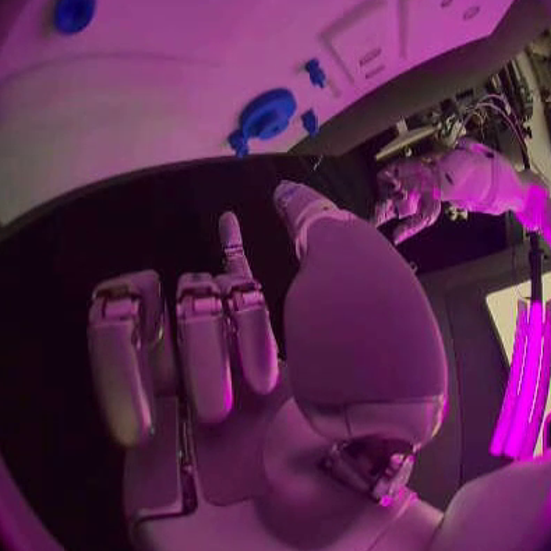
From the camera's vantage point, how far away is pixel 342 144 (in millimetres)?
472

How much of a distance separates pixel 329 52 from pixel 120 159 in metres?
0.19

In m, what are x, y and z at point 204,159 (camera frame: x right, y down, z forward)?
(-0.086, -0.109, 0.197)

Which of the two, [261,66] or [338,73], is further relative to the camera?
[338,73]

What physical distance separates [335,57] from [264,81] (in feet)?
0.22

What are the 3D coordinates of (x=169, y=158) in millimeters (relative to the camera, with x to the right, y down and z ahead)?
(-106, -90, 154)

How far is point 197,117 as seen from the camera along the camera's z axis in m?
0.12

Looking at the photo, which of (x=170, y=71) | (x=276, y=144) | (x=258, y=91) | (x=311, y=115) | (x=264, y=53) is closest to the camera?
(x=170, y=71)

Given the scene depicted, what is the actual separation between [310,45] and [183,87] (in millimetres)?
95

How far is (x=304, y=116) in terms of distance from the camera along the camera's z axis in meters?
0.20

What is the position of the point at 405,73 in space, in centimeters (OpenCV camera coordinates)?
(18.0, -22.2, 16.0)

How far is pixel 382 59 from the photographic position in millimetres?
118

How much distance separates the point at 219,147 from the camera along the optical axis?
0.622 ft

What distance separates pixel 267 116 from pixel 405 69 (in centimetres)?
20.0

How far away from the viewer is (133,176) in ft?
0.46

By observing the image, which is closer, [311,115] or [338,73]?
[338,73]

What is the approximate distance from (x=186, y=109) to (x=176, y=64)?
0.136 feet

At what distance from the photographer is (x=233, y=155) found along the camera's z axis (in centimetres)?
22.7

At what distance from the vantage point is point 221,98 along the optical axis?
0.384 feet

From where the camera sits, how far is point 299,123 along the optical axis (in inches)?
9.04

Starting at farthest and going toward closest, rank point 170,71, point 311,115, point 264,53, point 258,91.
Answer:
point 311,115 → point 258,91 → point 264,53 → point 170,71

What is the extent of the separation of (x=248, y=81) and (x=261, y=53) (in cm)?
2.6

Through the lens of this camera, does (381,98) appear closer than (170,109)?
No
